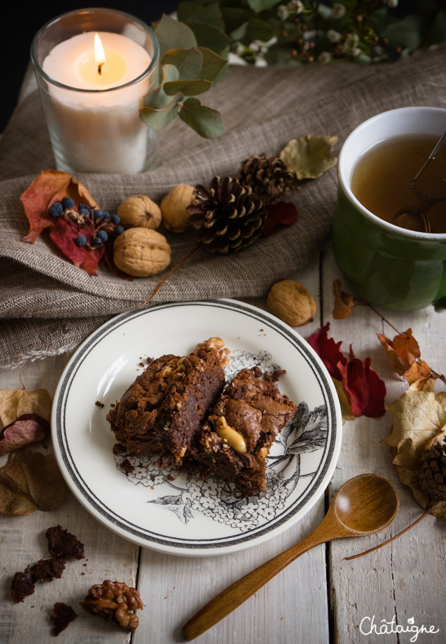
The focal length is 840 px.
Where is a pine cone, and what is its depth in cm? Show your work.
Pixel: (226, 215)
Edges: (195, 188), (255, 239)
Size in the image = sqrt((255 - 195)^2 + (239 - 188)^2) = 79 px
Actual size: about 5.5 cm
Distance = focal length * actual size / size in the image = 840 * 5.5 / 79 = 58.5 cm
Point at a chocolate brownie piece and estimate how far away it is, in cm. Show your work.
Pixel: (242, 431)
Edges: (224, 480), (265, 374)
Size in the image = sqrt((265 - 224)^2 + (480 - 374)^2) = 114 px
Actual size: about 6.9 cm
Distance = focal length * actual size / size in the image = 840 * 6.9 / 114 = 50.8 cm
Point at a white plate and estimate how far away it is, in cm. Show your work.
Pixel: (173, 494)
Edges: (51, 423), (340, 438)
Size in the image = sqrt((340 - 51)^2 + (438 - 423)^2) = 289 px
Actual size: about 18.2 cm
Distance = focal length * actual size / size in the image = 840 * 18.2 / 289 = 52.9 cm
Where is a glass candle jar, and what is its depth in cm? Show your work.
Pixel: (97, 90)
Edges: (86, 10), (107, 171)
Size in the image = sqrt((107 - 86)^2 + (171 - 10)^2) = 162 px
Actual size: about 11.6 cm
Distance = focal length * actual size / size in the image = 840 * 11.6 / 162 = 60.1 cm
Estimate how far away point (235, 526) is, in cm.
50.3
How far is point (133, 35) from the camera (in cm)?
61.2
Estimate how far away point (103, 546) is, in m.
0.52
